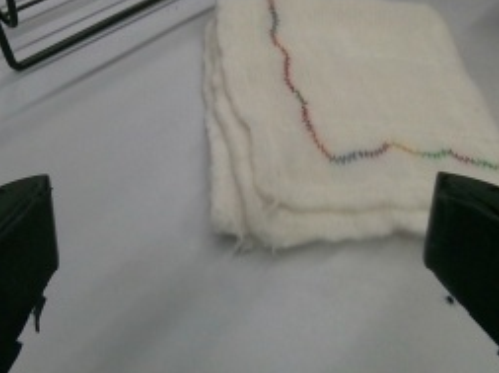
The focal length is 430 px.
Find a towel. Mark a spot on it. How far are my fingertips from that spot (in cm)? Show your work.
Where the fingertips would meet: pixel (232, 196), depth ≈ 11.4 cm
Towel: pixel (348, 113), depth ≈ 19.8 cm
Ahead = object depth − fingertip depth = 19.8 − 11.4 = 8.4 cm
Right of the fingertips ≈ 6.1 cm
Down from the fingertips ≈ -3.3 cm
Distance = √(ahead² + right² + down²) = √(8.4² + 6.1² + (-3.3)²) = 10.9 cm
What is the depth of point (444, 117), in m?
0.199
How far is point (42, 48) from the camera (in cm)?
22.9
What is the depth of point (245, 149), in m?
0.184
